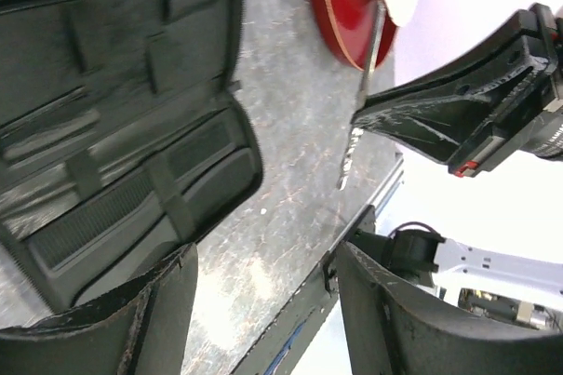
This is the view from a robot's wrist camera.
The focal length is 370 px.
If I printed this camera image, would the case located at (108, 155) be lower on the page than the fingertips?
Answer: No.
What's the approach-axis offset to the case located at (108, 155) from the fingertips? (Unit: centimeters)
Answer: The case located at (108, 155) is 9.6cm ahead.
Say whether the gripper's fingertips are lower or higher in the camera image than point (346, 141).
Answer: In the camera image, the gripper's fingertips appear lower than point (346, 141).
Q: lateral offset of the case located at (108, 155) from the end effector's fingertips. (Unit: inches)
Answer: It's 4.2in to the left.
